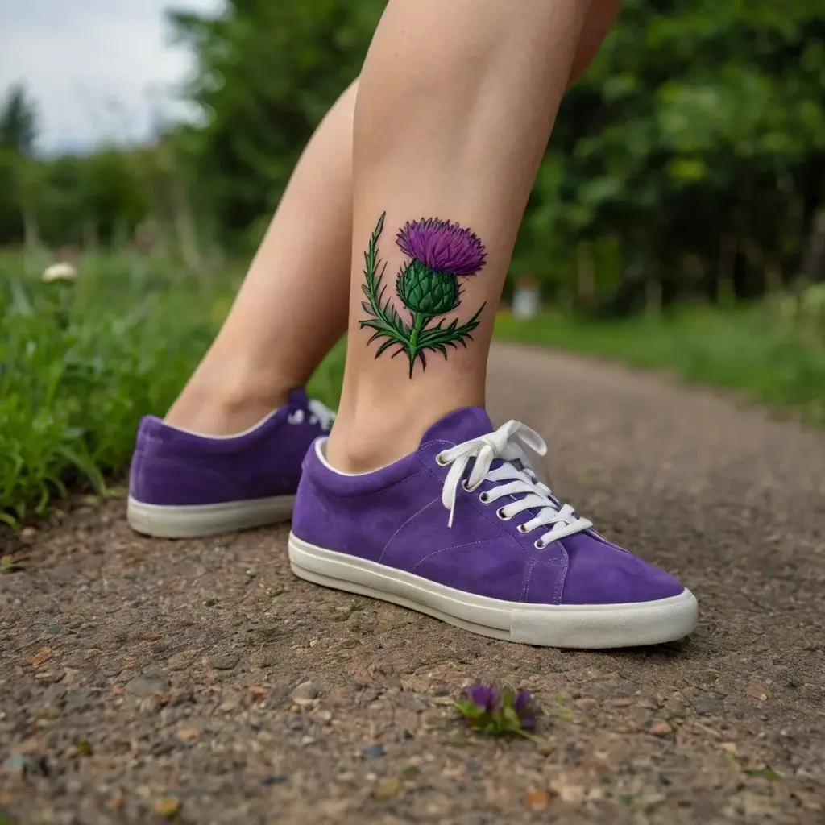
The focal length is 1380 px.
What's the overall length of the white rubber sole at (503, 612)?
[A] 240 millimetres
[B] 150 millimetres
A
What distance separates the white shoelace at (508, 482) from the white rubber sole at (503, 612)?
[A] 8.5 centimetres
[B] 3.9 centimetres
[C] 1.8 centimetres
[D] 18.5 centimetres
A
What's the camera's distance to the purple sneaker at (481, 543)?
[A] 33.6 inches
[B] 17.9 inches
A
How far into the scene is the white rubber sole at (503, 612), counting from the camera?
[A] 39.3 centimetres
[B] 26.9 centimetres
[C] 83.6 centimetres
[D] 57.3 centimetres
C
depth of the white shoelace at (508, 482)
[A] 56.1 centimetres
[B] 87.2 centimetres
B
